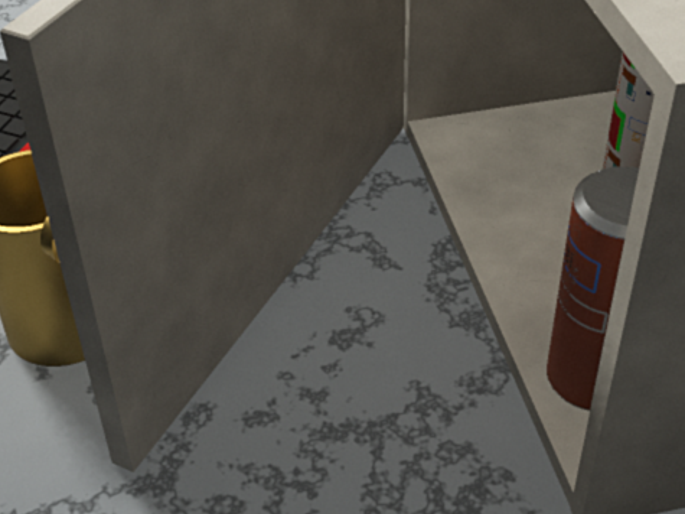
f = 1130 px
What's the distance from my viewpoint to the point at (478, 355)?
In camera coordinates, the point at (478, 355) has a depth of 66.3 cm.

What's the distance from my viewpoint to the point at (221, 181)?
In camera coordinates, the point at (221, 181) has a depth of 59.2 cm.

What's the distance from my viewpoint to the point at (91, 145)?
In camera coordinates, the point at (91, 145) has a depth of 47.7 cm.

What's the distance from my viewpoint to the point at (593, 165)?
In camera coordinates, the point at (593, 165) has a depth of 77.0 cm.

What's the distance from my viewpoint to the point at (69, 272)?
In camera coordinates, the point at (69, 272) has a depth of 50.8 cm.

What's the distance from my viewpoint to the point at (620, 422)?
In camera coordinates, the point at (620, 422) has a depth of 51.8 cm.

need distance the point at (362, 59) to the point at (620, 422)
Measured point to point, the point at (362, 59) and the point at (620, 422) are 30.3 cm apart.

